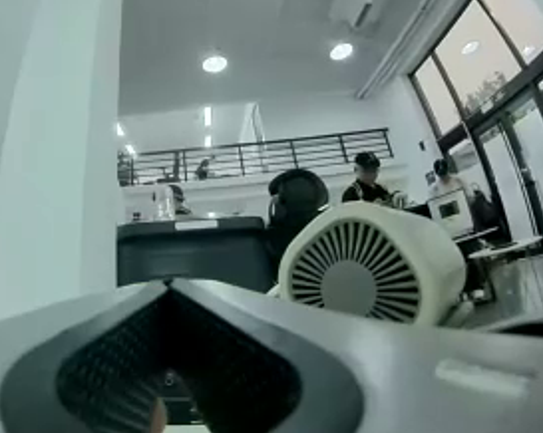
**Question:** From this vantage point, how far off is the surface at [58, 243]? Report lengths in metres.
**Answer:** Estimated at 0.474 m.

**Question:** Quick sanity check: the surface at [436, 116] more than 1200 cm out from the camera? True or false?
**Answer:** False

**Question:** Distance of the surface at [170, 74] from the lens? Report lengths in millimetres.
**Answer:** Somewhere near 6390 mm.

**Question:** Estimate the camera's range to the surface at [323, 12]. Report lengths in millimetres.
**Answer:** It's 5772 mm away.

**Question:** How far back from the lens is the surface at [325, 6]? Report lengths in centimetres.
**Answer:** Roughly 562.7 cm from the viewpoint.

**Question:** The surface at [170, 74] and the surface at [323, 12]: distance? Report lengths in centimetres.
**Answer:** approx 382.2 cm

